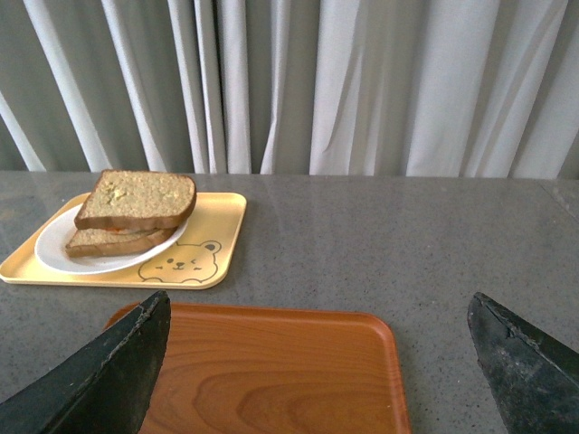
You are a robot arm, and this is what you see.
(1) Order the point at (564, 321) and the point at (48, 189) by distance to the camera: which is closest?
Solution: The point at (564, 321)
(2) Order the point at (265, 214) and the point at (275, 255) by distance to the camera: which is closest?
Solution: The point at (275, 255)
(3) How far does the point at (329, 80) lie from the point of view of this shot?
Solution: 0.568 metres
